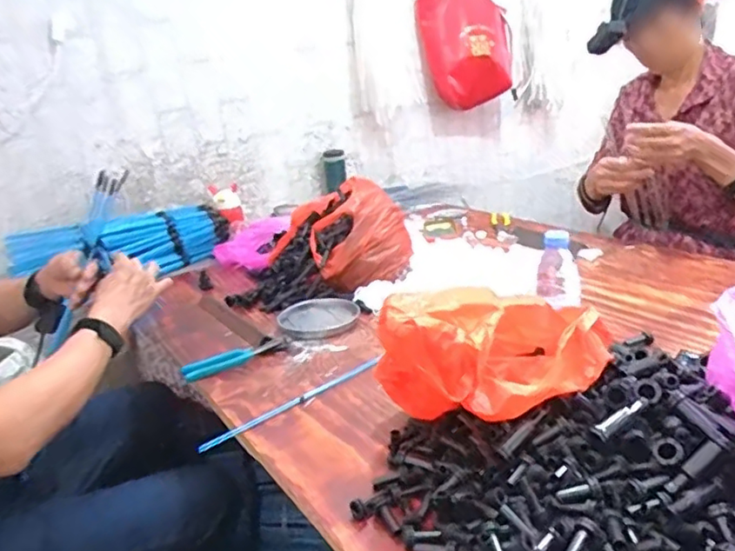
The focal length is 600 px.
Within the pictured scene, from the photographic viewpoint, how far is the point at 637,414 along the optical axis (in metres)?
0.560

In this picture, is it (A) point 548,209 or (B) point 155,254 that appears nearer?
(B) point 155,254

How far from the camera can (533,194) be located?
216.1 cm

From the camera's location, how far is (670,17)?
49.21 inches

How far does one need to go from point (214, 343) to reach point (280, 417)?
31.2 centimetres

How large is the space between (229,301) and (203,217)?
0.406 meters

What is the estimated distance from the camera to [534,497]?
52.7cm

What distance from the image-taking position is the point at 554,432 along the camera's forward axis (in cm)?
56.7

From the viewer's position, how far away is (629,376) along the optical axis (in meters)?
0.616

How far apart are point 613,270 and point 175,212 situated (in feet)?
3.320

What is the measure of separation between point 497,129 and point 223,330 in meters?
1.339

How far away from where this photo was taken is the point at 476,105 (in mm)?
1857

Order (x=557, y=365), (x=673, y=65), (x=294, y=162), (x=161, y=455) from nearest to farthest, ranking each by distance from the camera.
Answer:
(x=557, y=365)
(x=161, y=455)
(x=673, y=65)
(x=294, y=162)

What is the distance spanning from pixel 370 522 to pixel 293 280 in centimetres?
59.7

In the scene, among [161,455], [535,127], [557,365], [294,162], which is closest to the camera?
[557,365]

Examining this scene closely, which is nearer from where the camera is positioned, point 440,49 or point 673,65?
point 673,65

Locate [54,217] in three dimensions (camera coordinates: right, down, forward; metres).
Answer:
(-0.716, -0.132, 1.374)

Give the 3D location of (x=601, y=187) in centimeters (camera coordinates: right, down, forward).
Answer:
(48.2, -18.2, 123.6)

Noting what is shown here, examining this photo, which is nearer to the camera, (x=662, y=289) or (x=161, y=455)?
(x=662, y=289)

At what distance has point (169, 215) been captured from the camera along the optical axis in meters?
1.472

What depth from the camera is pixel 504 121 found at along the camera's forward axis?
2.008 metres

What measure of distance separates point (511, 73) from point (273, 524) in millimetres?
1416

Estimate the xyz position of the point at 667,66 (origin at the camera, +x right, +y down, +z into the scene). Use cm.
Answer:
(66.9, -46.7, 133.9)
